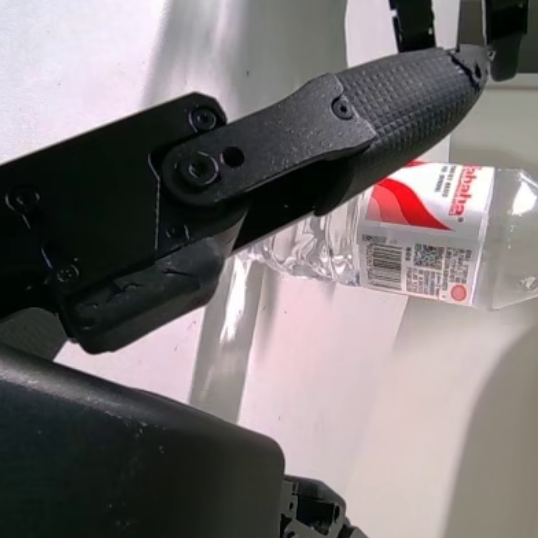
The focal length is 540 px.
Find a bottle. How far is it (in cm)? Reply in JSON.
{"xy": [465, 235], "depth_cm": 22.0}
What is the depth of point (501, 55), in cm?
35.8
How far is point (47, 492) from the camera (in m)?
0.057
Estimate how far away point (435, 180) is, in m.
0.229
